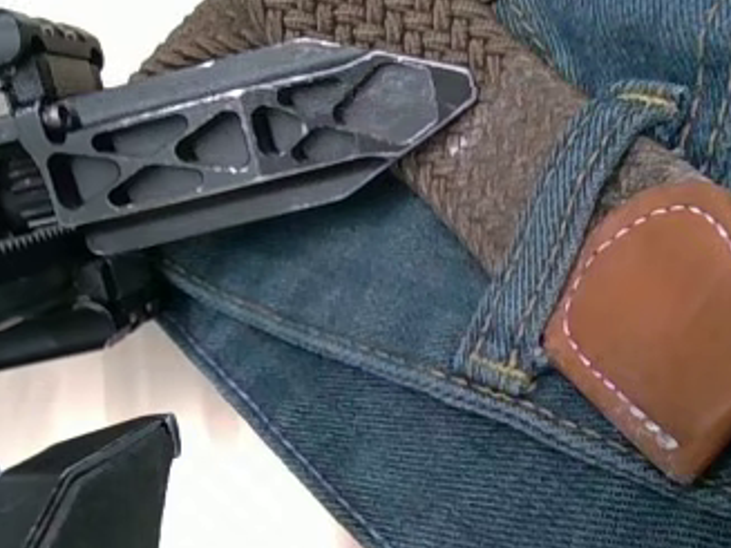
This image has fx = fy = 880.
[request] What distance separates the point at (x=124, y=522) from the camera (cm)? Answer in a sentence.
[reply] The estimated depth of the point at (x=124, y=522) from the camera is 8.3 centimeters.
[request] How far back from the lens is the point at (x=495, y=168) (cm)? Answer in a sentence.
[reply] The camera depth at the point at (x=495, y=168) is 13.5 centimeters.
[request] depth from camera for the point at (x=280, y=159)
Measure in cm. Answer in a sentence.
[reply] The point at (x=280, y=159) lies at roughly 14.5 centimeters from the camera.
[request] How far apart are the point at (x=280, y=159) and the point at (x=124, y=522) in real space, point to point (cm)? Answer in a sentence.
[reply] The Euclidean distance from the point at (x=280, y=159) to the point at (x=124, y=522) measures 7.5 centimeters.
